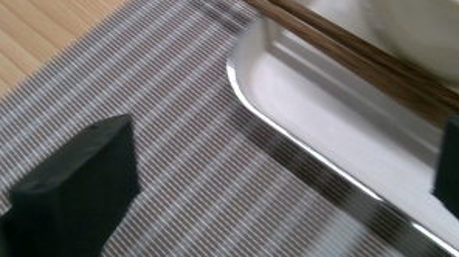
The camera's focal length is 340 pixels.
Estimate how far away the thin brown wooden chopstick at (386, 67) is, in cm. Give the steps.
Real size ≈ 1.4 cm
Opposite edges: (375, 87), (393, 56)
Apparent size = √((393 − 375)² + (87 − 56)²) = 36 px
Depth = focal length × real size ÷ apparent size = 340 × 1.4 ÷ 36 = 13.2 cm
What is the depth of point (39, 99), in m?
0.160
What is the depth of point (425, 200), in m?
0.132
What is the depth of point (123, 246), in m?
0.130
